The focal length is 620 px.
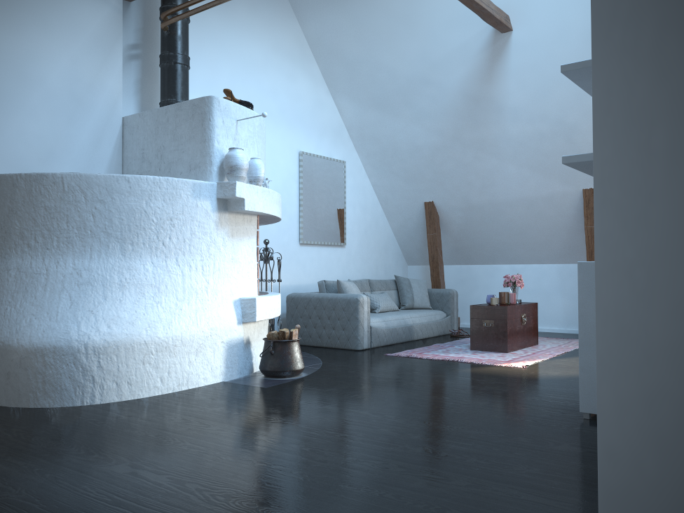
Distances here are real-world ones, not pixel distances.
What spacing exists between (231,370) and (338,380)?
0.87 metres

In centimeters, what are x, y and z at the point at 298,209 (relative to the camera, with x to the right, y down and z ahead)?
(-55, -61, 797)

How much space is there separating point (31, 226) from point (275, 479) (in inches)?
115

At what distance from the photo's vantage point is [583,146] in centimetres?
734

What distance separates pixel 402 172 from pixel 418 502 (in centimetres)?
688

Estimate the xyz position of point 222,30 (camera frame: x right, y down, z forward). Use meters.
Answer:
(-1.34, -2.54, 6.97)

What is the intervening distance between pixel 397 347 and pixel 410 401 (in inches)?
115

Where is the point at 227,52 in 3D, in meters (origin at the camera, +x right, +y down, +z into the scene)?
(-1.30, -2.32, 7.03)

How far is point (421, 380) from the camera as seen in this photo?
4.95m

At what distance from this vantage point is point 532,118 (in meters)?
7.40

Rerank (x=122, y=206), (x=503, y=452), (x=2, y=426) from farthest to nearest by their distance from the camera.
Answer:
1. (x=122, y=206)
2. (x=2, y=426)
3. (x=503, y=452)

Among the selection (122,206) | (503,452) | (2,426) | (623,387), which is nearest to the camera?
(623,387)

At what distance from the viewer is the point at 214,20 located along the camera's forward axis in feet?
22.6

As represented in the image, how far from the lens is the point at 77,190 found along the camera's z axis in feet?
14.6

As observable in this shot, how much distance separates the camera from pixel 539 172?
783cm

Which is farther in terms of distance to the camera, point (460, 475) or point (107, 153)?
point (107, 153)

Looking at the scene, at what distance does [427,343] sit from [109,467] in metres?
5.07

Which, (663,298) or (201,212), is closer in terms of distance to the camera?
(663,298)

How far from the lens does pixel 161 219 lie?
4.67 metres

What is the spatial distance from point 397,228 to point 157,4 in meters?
4.83

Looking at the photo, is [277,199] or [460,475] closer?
[460,475]

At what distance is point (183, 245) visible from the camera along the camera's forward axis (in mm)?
4776

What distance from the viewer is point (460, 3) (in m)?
6.89
